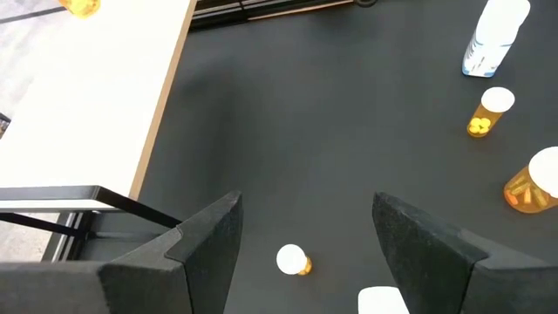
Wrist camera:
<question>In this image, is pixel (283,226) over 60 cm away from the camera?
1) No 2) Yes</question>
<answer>1</answer>
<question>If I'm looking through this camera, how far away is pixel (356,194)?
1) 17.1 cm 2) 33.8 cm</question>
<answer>2</answer>
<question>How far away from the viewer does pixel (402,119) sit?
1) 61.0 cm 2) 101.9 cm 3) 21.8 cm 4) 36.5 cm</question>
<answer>4</answer>
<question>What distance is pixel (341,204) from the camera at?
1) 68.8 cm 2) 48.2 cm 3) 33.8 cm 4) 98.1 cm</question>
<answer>3</answer>
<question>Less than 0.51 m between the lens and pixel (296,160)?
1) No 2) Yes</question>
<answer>2</answer>
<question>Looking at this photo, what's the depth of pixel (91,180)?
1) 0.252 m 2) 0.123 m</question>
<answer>1</answer>
